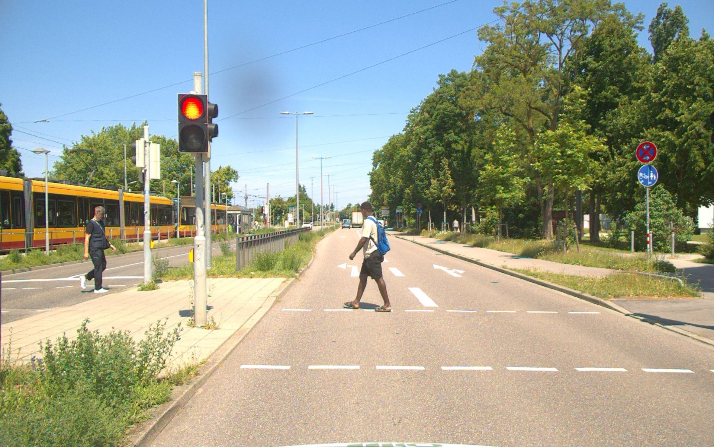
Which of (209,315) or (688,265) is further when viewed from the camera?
(688,265)

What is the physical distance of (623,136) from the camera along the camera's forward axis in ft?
114

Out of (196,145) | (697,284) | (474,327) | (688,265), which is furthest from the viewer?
(688,265)

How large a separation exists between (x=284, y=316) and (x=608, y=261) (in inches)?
488

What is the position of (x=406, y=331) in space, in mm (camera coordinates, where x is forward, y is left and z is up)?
(8337, -610, -1475)

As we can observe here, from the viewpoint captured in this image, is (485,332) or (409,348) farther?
(485,332)

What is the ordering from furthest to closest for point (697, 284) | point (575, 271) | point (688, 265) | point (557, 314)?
1. point (688, 265)
2. point (575, 271)
3. point (697, 284)
4. point (557, 314)

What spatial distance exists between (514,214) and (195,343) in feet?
127

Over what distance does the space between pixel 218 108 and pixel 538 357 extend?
17.3 ft

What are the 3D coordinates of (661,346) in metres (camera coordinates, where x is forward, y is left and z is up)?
(7.48, -3.72, -1.51)

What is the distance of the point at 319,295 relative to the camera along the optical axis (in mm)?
12252

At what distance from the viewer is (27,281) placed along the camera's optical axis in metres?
16.7

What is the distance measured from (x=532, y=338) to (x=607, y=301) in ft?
12.7

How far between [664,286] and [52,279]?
16005mm

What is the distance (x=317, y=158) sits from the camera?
71.8m

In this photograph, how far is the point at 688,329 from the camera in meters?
8.59

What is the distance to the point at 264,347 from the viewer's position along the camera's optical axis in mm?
7156

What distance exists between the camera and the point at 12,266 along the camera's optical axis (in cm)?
1977

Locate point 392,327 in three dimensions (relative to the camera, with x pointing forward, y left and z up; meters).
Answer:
(8.66, -0.42, -1.47)

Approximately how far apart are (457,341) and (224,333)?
3.00m

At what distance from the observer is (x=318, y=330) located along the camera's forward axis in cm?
833

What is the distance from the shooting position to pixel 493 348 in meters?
7.32

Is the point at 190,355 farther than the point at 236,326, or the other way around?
the point at 236,326
